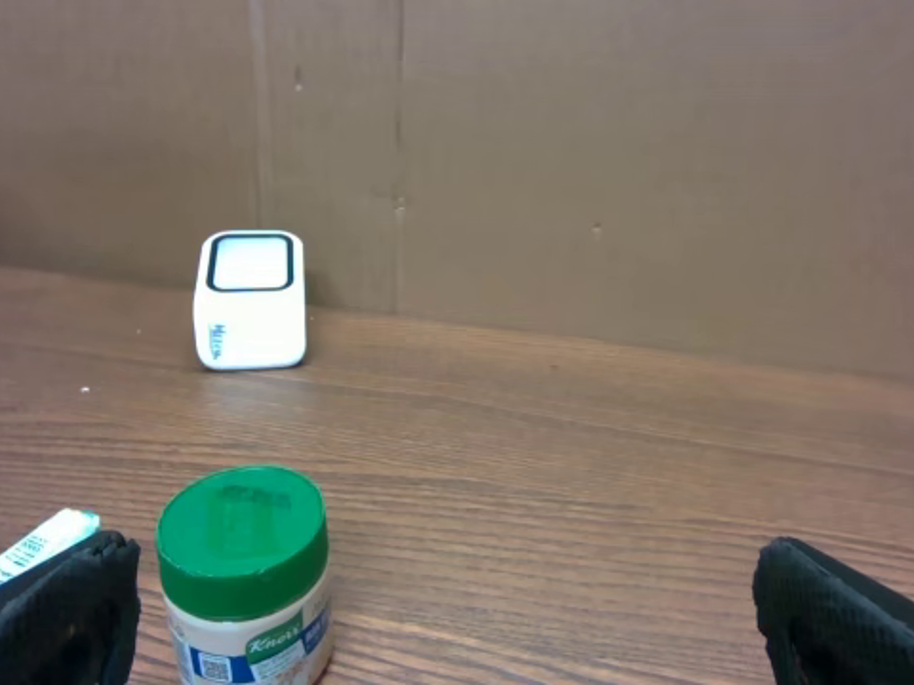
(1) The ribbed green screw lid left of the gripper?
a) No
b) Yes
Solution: b
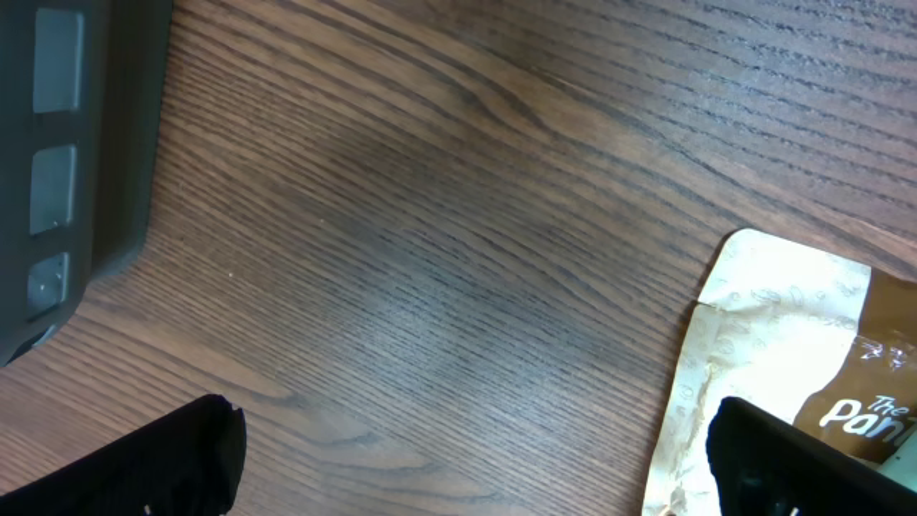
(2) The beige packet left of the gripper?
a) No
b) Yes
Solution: a
